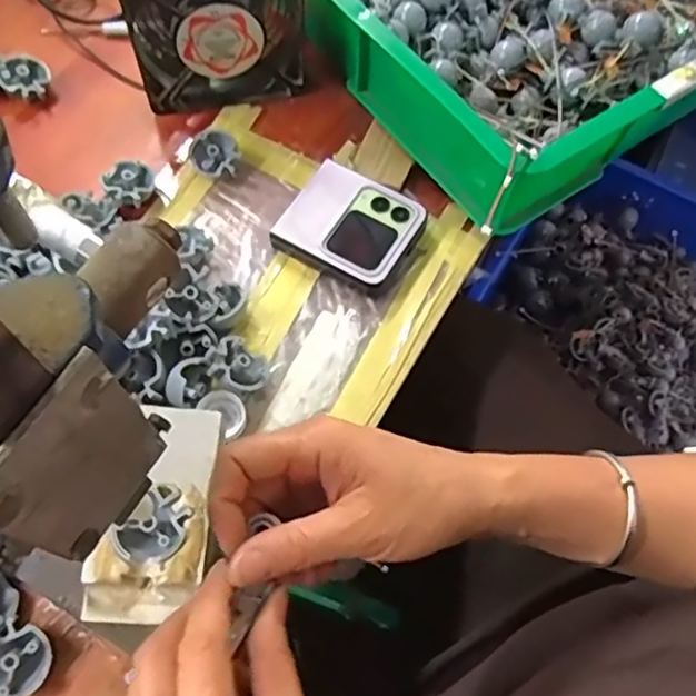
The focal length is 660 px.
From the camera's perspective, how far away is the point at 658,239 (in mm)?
1038

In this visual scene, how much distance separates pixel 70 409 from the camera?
0.185 meters

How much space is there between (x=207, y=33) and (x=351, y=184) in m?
0.150

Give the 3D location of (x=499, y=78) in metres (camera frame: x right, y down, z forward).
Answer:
(0.118, -0.209, 0.515)

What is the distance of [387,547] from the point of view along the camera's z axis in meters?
0.274

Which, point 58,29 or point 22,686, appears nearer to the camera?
point 22,686

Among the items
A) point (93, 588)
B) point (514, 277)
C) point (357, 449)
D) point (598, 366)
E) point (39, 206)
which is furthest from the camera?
point (514, 277)

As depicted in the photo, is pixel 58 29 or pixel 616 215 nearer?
pixel 58 29

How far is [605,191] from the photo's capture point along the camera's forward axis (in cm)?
102.8

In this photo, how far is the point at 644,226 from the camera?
1.043m

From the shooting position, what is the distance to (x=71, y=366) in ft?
0.588

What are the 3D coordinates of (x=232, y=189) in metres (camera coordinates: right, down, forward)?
(-0.087, -0.120, 0.502)

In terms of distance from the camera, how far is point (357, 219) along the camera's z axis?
0.470 meters

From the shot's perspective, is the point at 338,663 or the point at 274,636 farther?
the point at 338,663

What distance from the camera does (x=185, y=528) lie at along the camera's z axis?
1.095 ft

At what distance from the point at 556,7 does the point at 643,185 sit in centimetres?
57.8

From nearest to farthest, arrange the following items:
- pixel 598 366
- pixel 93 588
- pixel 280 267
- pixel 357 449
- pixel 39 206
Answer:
pixel 39 206
pixel 357 449
pixel 93 588
pixel 280 267
pixel 598 366

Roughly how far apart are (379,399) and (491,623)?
0.190m

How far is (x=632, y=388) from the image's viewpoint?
820 mm

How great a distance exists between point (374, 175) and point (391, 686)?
0.371 metres

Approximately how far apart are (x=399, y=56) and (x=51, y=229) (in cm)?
29.3

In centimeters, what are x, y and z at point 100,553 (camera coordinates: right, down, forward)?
(-12.3, 10.2, 32.9)

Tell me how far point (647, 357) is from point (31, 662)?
0.748 meters
